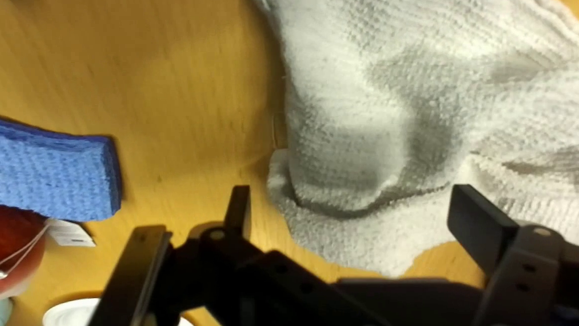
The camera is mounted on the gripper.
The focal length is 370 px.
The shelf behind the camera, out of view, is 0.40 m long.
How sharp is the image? Somewhat soft and grainy
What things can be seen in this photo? White towel, folded blue cloth, red rounded object with a tag, partly visible white round item, black gripper, wood-coloured surface
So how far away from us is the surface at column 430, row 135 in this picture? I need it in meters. Maybe 0.195 meters.
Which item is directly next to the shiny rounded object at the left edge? The folded blue cloth
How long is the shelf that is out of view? The shelf is 0.40 m long.
